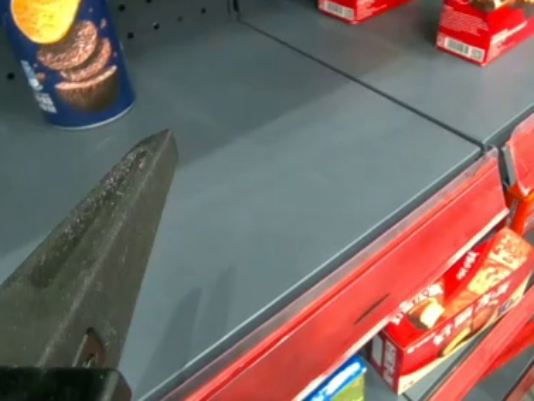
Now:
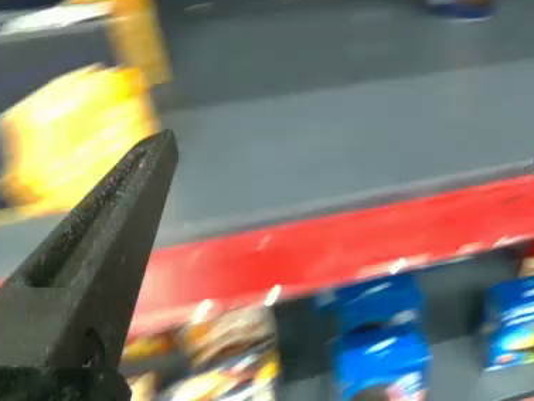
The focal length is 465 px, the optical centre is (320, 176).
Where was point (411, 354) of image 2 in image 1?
out of view
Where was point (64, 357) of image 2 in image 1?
on the gripper
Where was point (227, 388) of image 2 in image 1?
out of view
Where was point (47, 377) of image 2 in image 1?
on the gripper
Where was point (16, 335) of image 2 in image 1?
on the gripper
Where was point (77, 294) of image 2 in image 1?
on the gripper
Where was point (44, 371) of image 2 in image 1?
on the gripper
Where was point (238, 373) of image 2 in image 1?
out of view
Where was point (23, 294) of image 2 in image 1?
on the gripper
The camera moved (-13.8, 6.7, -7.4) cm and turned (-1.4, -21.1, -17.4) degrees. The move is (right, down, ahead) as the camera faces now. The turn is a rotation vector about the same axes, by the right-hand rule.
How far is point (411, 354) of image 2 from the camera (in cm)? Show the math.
Match in image 1: out of view, so can't triangulate
Estimated depth: about 47.9 cm
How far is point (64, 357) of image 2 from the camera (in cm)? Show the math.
Match in image 1: it moves with the camera, so can't triangulate
Estimated depth: about 6.8 cm
